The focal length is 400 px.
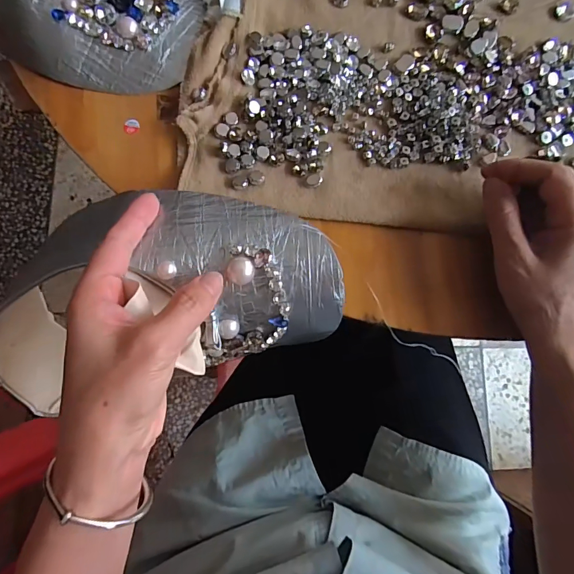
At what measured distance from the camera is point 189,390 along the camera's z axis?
1.01 meters

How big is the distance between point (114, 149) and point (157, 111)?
1.88 inches

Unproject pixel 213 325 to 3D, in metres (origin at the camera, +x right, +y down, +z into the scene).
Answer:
(-0.046, 0.023, 0.254)

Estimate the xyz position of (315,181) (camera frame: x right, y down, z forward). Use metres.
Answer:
(0.022, -0.084, 0.314)

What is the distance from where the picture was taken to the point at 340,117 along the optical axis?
32.1 centimetres

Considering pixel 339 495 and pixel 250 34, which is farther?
pixel 339 495

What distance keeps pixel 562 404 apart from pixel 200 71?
1.185 ft

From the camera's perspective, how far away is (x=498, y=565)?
0.38m

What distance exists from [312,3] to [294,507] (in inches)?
17.15

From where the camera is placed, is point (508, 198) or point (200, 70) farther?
point (200, 70)

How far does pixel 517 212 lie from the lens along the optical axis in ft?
0.89

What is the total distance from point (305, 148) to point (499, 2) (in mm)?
217

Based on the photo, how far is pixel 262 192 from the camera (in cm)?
31.2

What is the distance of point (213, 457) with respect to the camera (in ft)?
1.27

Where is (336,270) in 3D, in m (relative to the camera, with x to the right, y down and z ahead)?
(0.031, -0.011, 0.253)

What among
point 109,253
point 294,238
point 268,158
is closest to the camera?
point 109,253

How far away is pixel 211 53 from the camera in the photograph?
0.32m

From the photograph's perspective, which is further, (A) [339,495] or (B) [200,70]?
(A) [339,495]

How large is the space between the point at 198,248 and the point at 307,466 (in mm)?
224

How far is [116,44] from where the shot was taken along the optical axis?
0.32 meters

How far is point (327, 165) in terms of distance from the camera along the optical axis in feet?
1.04

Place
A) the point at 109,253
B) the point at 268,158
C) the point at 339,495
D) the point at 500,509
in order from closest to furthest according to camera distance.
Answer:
1. the point at 109,253
2. the point at 268,158
3. the point at 339,495
4. the point at 500,509

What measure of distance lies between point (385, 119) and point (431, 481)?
1.029 feet
